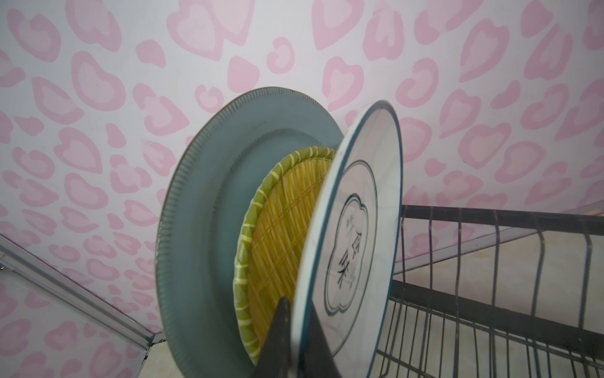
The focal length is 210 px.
Q1. Depth to the spot at pixel (44,54), please. (Unit: inches) Digits only.
A1. 11.2

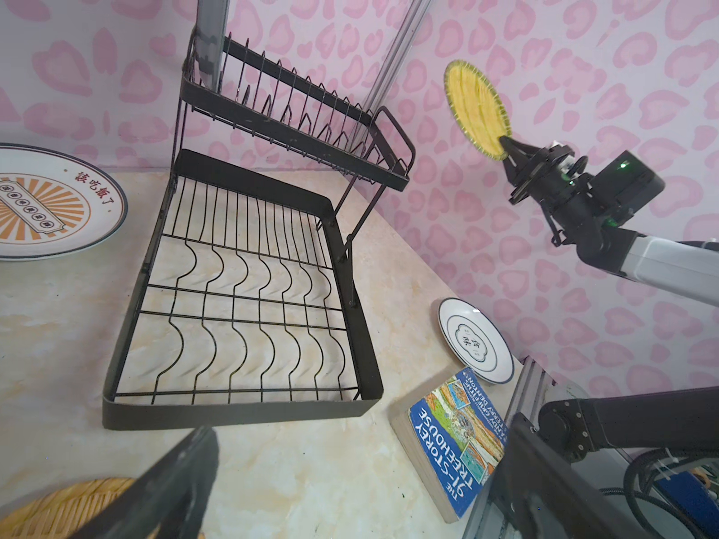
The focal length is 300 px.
Q2. Depth to the spot at pixel (157,401), please. (Unit: inches) Digits only.
A2. 12.2

